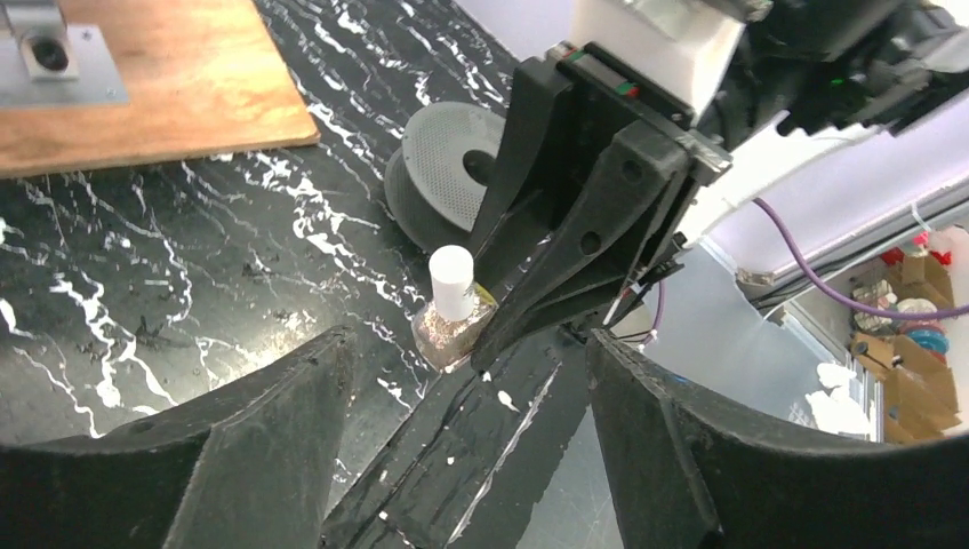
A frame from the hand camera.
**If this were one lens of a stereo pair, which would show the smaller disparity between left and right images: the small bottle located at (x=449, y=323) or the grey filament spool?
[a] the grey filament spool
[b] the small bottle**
[a]

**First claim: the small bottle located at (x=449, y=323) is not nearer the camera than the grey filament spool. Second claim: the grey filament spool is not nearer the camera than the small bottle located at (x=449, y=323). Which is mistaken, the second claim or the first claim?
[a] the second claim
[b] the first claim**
[b]

